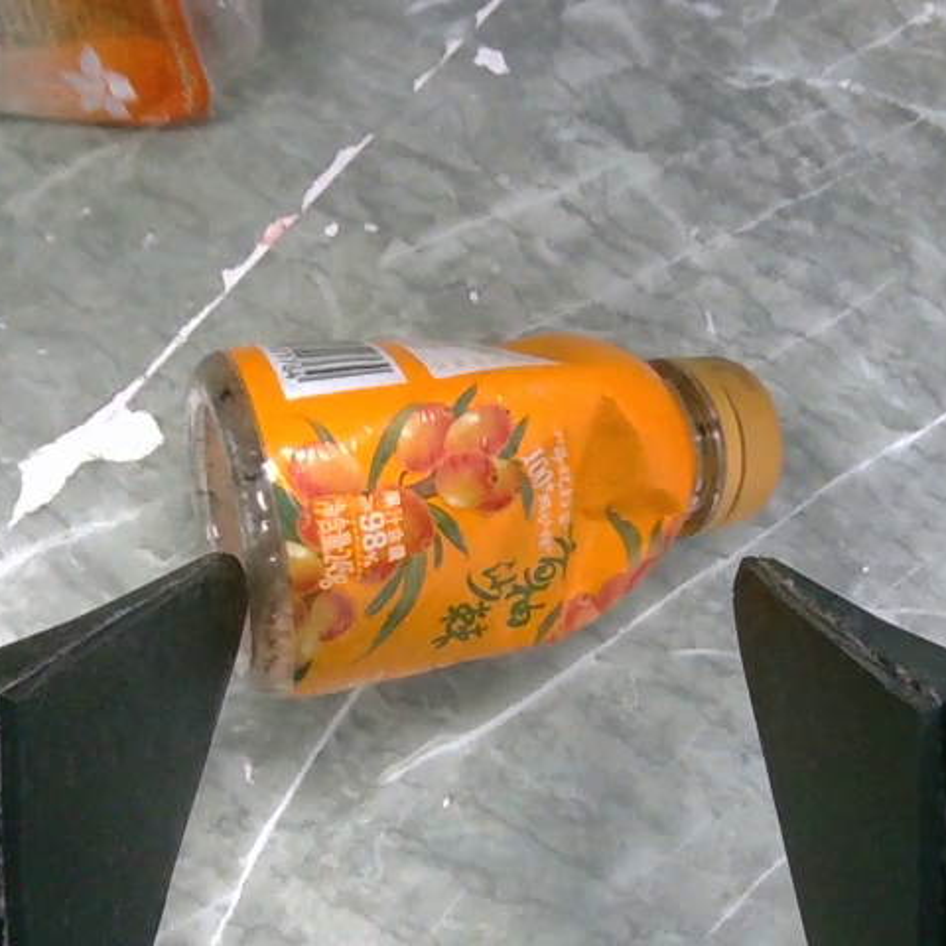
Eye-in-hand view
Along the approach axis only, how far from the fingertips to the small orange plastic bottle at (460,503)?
~0.7 centimetres
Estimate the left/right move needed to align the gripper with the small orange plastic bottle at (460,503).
left: 0.5 centimetres
